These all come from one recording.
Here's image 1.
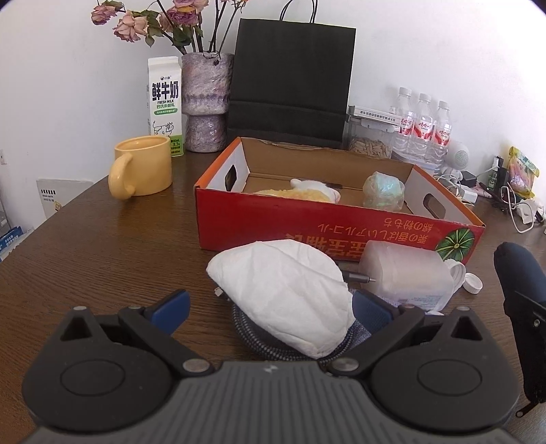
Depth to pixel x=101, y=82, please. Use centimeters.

approximately 57.6 centimeters

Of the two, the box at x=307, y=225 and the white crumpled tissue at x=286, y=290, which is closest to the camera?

the white crumpled tissue

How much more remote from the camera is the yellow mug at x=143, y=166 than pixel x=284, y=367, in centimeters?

approximately 27.8 centimeters

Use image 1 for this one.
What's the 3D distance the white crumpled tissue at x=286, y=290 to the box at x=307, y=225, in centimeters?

approximately 8.0 centimeters

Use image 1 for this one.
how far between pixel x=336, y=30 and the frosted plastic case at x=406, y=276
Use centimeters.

approximately 49.6 centimeters

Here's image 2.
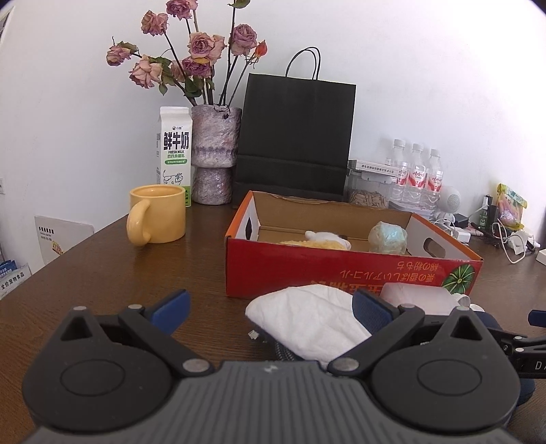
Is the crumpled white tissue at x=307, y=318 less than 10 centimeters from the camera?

no

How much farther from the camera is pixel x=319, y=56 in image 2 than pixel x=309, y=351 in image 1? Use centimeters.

42.8 centimeters

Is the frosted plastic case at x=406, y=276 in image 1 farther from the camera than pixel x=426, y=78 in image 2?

no

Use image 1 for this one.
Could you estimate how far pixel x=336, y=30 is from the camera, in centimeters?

approximately 39.9 centimeters

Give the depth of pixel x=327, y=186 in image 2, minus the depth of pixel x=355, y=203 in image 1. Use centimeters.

17.1 centimeters

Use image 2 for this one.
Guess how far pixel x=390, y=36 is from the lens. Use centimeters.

approximately 52.9 centimeters

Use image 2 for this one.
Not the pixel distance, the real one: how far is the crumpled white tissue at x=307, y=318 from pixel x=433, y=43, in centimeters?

approximately 86.8 centimeters

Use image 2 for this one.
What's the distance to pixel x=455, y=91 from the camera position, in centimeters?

approximately 56.1 centimeters

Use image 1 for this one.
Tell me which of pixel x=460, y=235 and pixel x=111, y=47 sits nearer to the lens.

pixel x=460, y=235

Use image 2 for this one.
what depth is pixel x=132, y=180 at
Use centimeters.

approximately 71.1 centimeters

